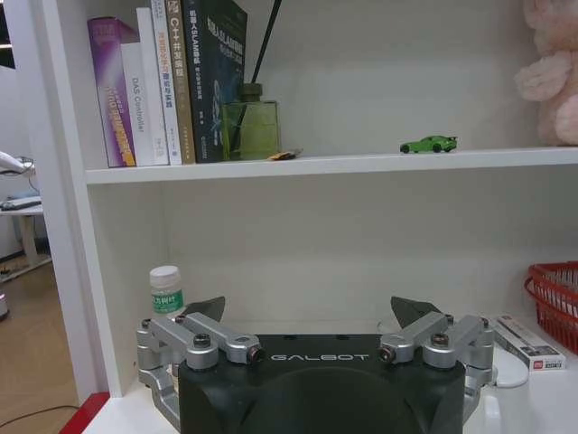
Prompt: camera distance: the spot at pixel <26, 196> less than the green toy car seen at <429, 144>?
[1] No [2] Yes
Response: 1

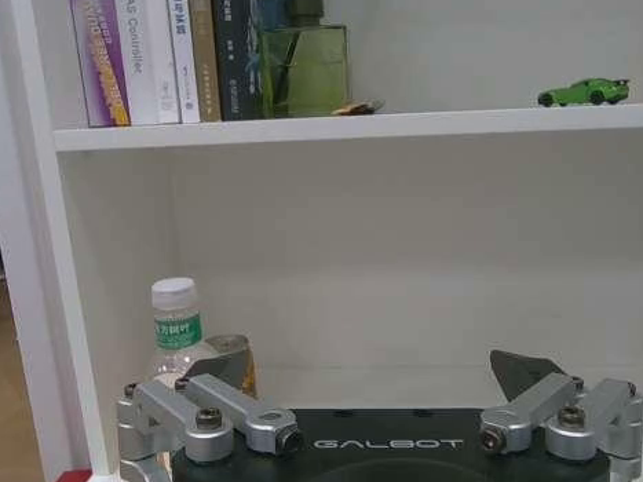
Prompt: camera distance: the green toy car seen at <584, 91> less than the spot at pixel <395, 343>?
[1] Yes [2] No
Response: 1

